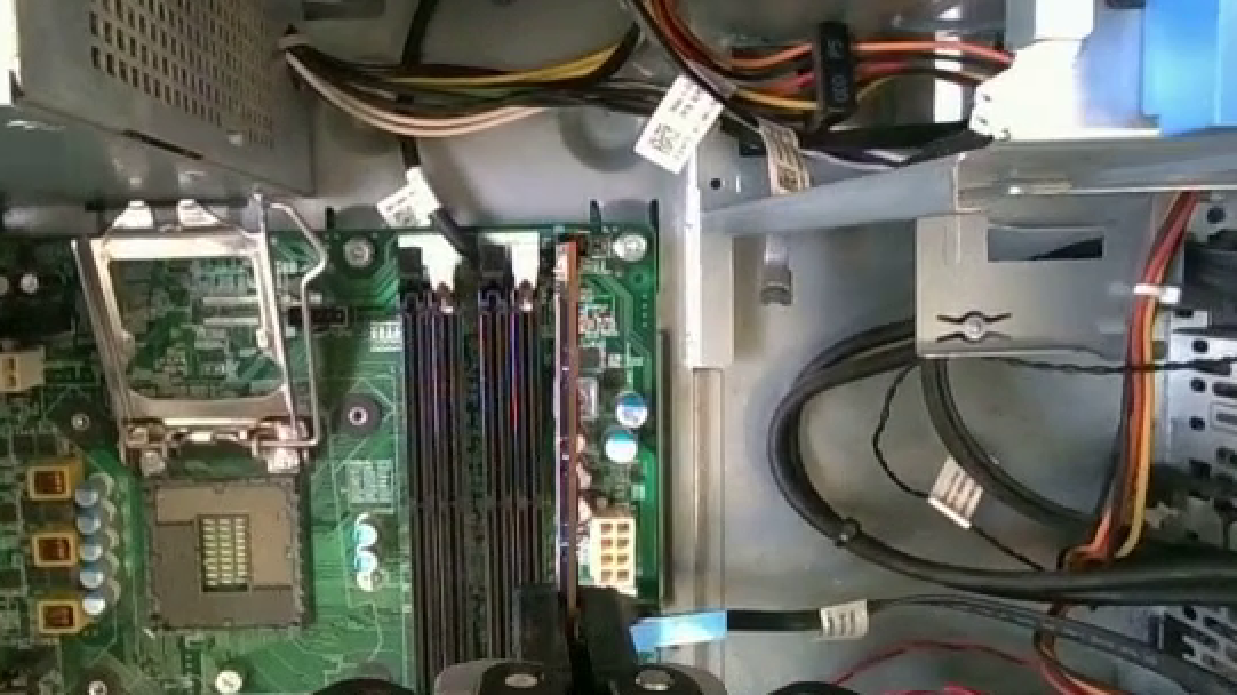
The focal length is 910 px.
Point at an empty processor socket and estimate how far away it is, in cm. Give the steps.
Position in the image: (234, 565)
Opposite edges: (222, 483), (228, 627)
Size in pixels = sqrt((228 - 222)^2 + (627 - 483)^2) = 144 px
Actual size: about 4.0 cm
Depth = focal length * actual size / size in pixels = 910 * 4.0 / 144 = 25.3 cm
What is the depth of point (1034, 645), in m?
0.255
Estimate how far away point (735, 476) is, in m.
0.260
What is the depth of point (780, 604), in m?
0.264
